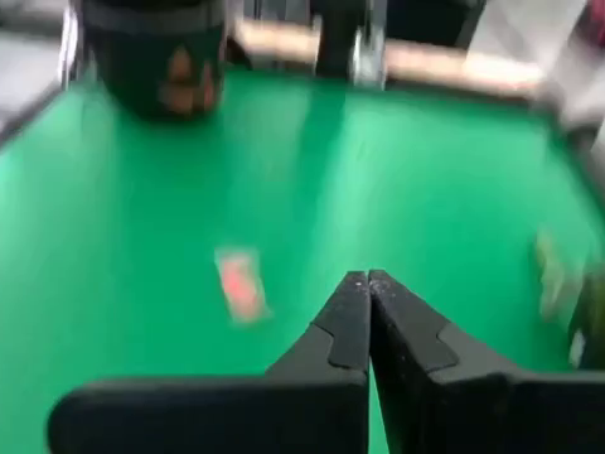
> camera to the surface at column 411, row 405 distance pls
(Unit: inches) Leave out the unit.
2.7
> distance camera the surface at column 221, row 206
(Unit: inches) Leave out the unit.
17.4
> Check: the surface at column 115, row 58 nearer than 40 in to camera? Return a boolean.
True
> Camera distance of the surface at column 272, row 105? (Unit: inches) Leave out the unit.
23.7
